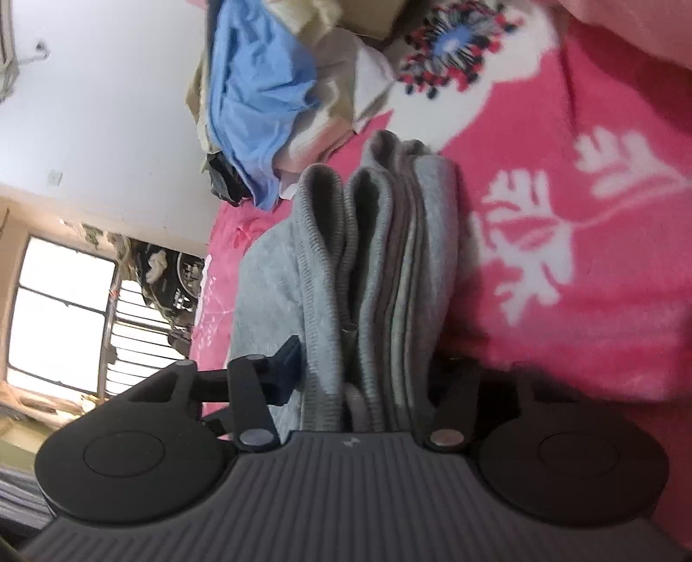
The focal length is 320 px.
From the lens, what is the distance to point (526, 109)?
0.13 meters

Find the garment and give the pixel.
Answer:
[381,260]

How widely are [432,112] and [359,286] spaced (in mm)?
154

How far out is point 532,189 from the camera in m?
0.12

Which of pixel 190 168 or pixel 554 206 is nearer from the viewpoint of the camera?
pixel 554 206

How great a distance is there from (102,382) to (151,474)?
365.8 cm

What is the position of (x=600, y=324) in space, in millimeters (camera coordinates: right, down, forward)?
(85, 17, 85)

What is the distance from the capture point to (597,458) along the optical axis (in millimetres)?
41

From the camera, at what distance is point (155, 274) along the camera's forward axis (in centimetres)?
186.1

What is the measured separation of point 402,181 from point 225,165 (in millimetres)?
444

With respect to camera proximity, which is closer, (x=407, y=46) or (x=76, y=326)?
(x=407, y=46)

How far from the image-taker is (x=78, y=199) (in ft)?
4.14

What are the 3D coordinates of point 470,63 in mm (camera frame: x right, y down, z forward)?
(80, -142, 173)

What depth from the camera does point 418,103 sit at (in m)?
0.21

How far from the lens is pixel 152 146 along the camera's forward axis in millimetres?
1372

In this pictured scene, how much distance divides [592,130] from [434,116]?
11.8cm

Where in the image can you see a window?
[65, 320]

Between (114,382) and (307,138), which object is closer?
(307,138)

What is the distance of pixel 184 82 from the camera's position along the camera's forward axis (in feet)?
3.96
